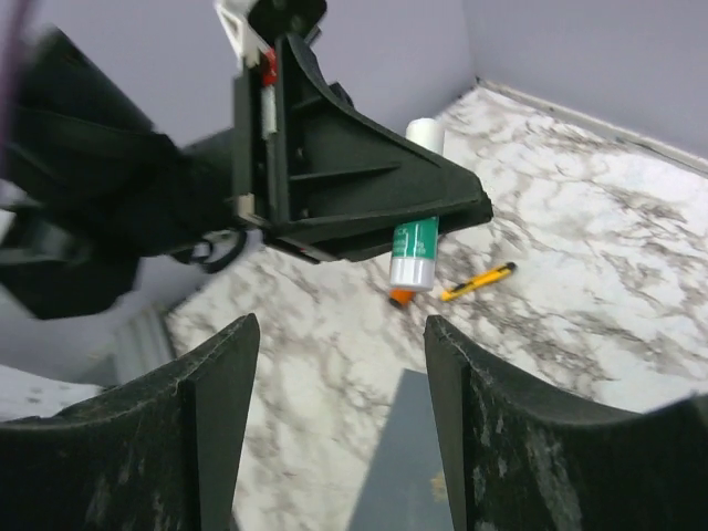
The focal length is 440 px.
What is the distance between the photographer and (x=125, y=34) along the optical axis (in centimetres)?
53.5

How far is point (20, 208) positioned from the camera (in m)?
0.260

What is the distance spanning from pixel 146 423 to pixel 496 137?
73.5 cm

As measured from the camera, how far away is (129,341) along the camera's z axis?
738 mm

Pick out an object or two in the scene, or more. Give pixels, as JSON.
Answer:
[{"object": "small orange cap", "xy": [401, 297]}]

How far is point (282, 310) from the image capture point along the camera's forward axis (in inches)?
25.90

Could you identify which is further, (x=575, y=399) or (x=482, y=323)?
(x=482, y=323)

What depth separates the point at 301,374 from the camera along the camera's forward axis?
581mm

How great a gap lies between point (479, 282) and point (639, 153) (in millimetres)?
298

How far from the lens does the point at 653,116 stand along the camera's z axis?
1.926 feet

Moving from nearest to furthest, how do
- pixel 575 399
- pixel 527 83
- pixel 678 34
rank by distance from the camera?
1. pixel 575 399
2. pixel 678 34
3. pixel 527 83

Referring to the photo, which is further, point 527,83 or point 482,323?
point 527,83

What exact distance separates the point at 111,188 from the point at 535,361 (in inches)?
17.43

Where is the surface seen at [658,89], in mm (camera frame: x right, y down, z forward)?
(392, -234, 557)

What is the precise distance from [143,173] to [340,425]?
1.269 feet

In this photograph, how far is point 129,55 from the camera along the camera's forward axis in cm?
54.9

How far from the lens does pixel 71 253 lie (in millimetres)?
239

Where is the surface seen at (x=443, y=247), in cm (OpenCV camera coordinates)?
(12.2, -3.1, 62.0)
